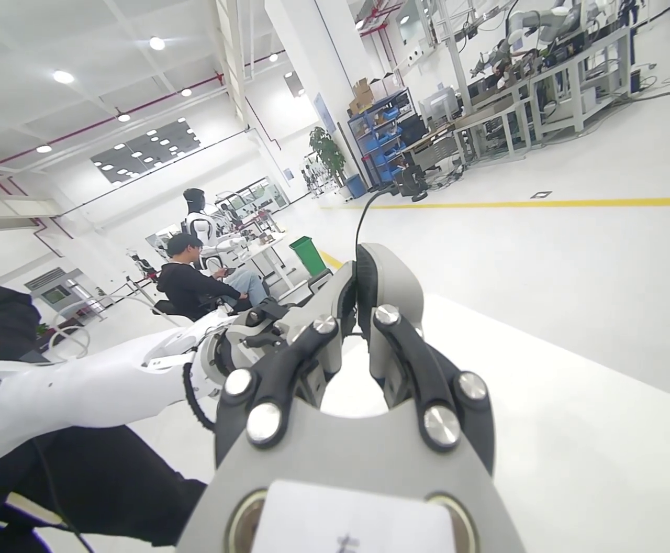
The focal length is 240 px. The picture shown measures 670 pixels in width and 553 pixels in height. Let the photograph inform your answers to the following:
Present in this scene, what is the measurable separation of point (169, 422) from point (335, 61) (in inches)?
218.56

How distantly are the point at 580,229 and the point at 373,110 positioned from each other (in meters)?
3.979

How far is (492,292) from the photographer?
1.434m

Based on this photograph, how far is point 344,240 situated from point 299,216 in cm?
281.1

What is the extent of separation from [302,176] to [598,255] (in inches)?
240.02

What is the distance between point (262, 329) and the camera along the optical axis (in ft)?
0.582

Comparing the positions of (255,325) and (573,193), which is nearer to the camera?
(255,325)

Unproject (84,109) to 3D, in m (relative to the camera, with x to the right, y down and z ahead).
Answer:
(-4.915, -2.708, 4.208)

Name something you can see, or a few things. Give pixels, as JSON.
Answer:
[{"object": "zip tie", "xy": [358, 231]}]

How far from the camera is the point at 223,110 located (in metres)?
5.600

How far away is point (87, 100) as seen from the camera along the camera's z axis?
4058 millimetres

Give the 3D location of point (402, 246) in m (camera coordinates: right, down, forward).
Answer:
(0.507, -0.130, 2.496)

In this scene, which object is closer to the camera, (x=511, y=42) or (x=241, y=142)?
(x=511, y=42)

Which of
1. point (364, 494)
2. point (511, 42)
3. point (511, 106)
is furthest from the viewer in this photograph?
point (511, 106)

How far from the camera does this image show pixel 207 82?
5359 millimetres

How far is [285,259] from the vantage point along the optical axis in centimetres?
378.2

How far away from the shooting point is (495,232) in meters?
1.931

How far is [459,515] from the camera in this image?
46 mm
